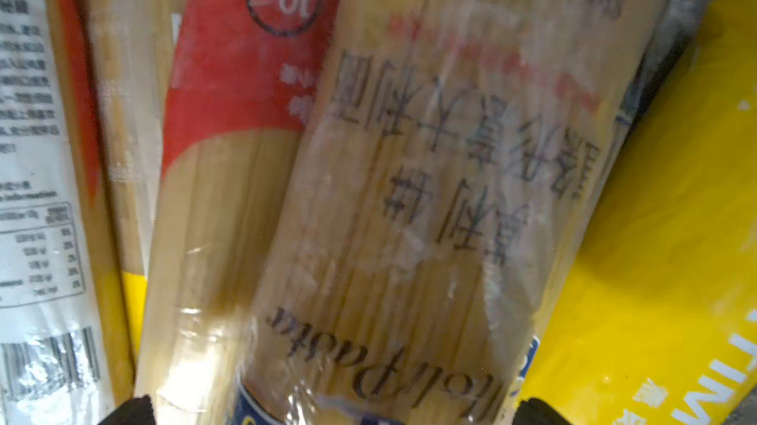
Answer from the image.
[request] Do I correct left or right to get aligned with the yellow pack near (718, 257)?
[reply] Right for the yellow pack near (718, 257).
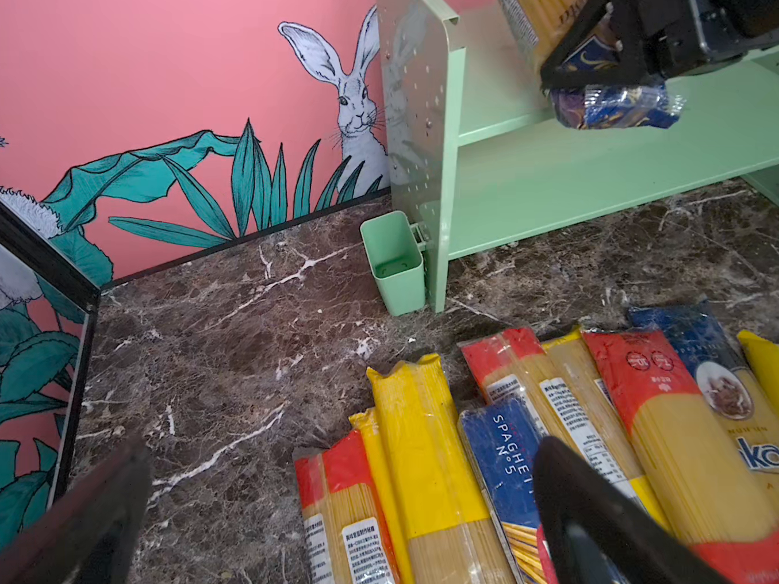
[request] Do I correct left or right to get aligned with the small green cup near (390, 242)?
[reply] Right for the small green cup near (390, 242).
